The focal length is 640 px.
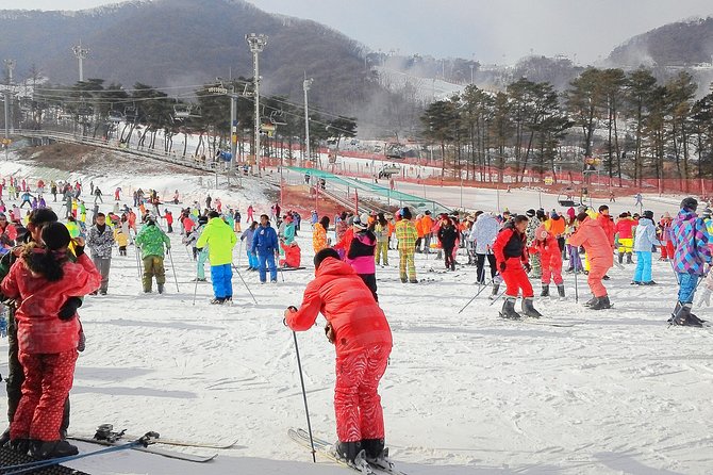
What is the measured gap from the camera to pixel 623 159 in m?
60.2

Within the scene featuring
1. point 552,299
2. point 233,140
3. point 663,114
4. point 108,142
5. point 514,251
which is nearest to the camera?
point 514,251

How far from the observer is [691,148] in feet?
225

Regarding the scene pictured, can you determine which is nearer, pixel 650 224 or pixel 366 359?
pixel 366 359

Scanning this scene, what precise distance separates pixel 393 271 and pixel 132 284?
601cm

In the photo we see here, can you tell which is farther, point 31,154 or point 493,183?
point 31,154

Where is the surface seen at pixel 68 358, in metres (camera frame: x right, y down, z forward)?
(-1.78, 0.75, 4.00)

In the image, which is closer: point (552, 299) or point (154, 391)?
point (154, 391)

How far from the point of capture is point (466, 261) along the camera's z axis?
18922 mm

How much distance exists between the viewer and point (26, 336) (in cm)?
392

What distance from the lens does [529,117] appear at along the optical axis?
62438 millimetres

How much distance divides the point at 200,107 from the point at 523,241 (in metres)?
57.0

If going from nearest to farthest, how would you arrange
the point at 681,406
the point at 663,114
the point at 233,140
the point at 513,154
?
the point at 681,406 < the point at 233,140 < the point at 663,114 < the point at 513,154

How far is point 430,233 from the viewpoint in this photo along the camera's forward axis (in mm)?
21922

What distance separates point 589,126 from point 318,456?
5618 cm

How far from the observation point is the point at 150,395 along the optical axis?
5539 millimetres

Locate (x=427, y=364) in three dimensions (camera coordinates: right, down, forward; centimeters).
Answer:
(71, 128, 647)

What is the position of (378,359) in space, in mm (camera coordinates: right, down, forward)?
(134, 751, 3971)

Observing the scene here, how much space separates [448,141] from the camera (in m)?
63.4

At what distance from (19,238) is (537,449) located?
4.95 m

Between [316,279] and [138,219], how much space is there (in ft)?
100

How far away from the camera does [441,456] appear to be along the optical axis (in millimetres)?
4164

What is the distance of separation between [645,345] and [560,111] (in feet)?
186
